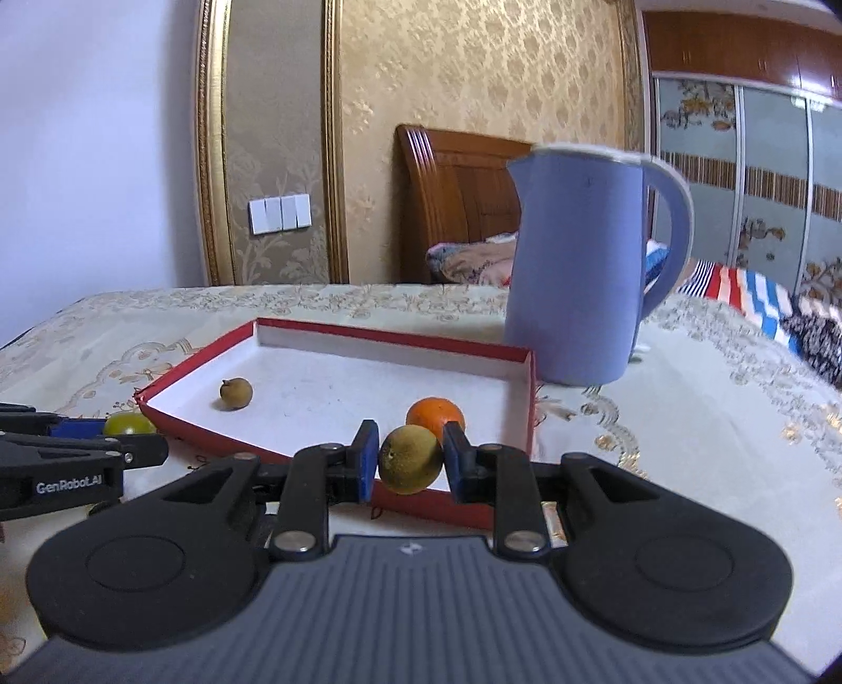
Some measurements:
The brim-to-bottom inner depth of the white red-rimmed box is 3.2 centimeters.
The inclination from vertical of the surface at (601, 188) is 4°.
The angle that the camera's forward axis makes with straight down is 64°.
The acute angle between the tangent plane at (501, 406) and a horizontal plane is 4°.
